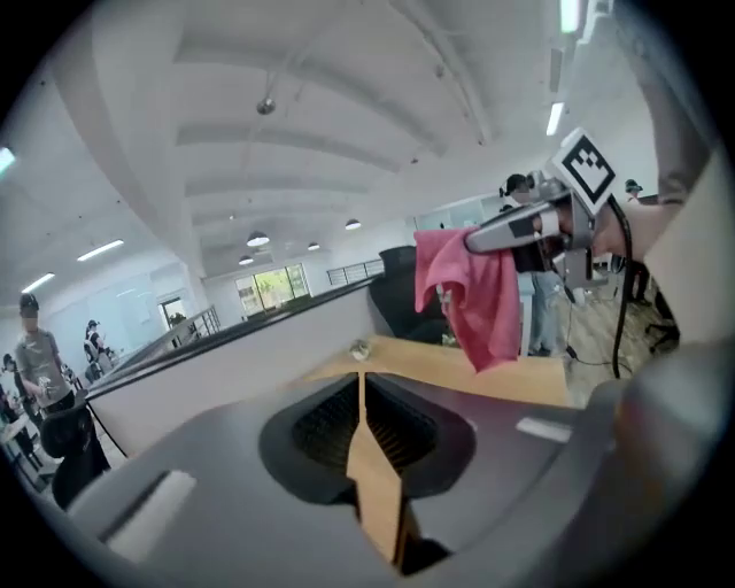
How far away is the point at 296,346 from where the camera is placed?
0.649m

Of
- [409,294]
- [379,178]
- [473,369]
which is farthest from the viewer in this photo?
[379,178]

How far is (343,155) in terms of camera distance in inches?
131.58

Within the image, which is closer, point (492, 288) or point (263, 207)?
point (492, 288)

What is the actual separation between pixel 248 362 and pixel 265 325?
0.480ft

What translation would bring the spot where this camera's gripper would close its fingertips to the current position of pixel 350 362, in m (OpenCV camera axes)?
(-0.053, 0.238, 0.560)

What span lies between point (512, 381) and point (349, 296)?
2.339 ft

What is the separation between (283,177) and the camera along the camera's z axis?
3.577m

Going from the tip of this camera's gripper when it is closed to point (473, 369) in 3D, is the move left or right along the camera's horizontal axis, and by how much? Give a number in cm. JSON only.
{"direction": "right", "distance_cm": 32.9}

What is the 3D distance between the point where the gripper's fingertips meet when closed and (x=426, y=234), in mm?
188

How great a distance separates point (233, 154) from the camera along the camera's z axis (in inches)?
87.25

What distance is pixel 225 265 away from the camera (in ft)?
16.103

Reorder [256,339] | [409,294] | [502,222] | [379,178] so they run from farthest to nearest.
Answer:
[379,178]
[409,294]
[256,339]
[502,222]

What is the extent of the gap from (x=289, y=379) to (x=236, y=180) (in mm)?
4396

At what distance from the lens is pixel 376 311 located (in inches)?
37.51

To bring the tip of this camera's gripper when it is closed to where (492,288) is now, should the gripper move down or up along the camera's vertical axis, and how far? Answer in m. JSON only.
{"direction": "up", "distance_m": 0.055}

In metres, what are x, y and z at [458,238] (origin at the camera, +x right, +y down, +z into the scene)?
(0.119, -0.064, 0.192)

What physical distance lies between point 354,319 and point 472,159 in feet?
17.646

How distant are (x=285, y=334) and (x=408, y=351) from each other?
1.580 feet

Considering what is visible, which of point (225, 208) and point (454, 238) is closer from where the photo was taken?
point (454, 238)

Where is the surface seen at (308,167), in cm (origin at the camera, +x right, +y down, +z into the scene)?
(-128.0, -296.8, 354.1)

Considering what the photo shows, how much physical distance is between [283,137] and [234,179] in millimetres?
1477

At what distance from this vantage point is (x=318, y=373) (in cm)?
63.7

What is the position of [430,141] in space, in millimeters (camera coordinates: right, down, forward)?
(1666, -3640, 3291)

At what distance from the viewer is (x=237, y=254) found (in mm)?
5171

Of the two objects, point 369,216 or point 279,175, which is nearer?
point 279,175

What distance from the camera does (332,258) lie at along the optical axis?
6.329m
